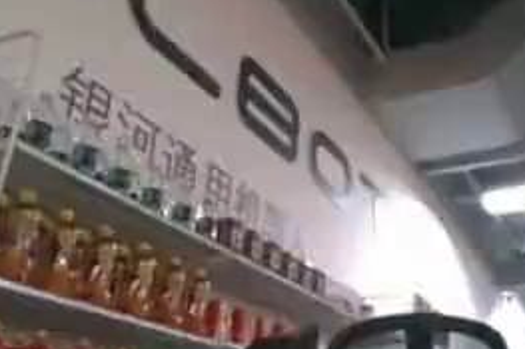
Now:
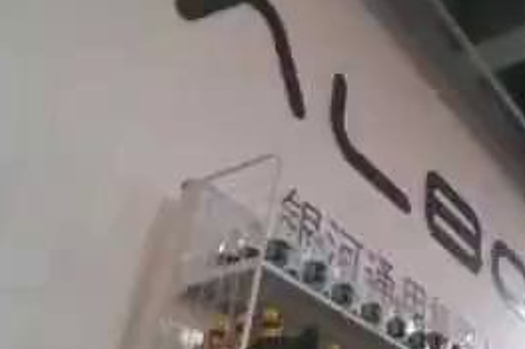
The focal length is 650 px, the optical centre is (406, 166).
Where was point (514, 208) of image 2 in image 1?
[337, 100]
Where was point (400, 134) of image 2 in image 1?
[215, 20]
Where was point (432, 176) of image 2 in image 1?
[247, 62]
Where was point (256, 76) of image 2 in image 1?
out of view
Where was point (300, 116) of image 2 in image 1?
out of view
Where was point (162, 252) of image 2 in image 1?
out of view
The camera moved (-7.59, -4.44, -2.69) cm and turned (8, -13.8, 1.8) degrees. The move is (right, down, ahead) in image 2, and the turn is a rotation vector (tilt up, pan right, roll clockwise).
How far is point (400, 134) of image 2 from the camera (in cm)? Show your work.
In image 1: (215, 20)
Lens distortion: small
Corrected for the turn = (215, 20) rotated by (-8, 13.8, -1.8) degrees = (376, 121)
Parallax in x = 376 - 400 = -24 px
Pixels from centre = 376 - 406 = -30 px
Depth = (focal length * move right - pixels from centre * move ahead) / parallax = (650 * (-7.59) - (-30) * (-2.69)) / (-24) = (-4933.5 - 80.7) / (-24) = -5014.2 / (-24) = 208.9 cm
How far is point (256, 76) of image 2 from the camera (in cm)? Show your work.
In image 1: out of view, so can't triangulate
Depth by eye ≈ 152.1 cm
